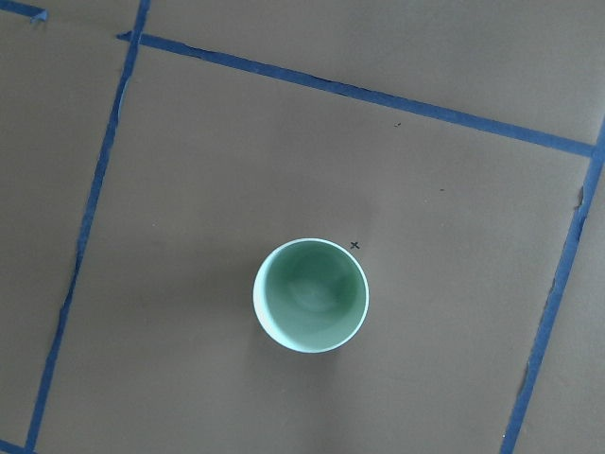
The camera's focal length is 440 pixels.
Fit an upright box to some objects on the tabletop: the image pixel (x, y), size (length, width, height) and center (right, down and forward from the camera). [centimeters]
1. light green cup: [311, 295], [7.7, 7.4, 7.6], [1.0, 4.6, 33.4] cm

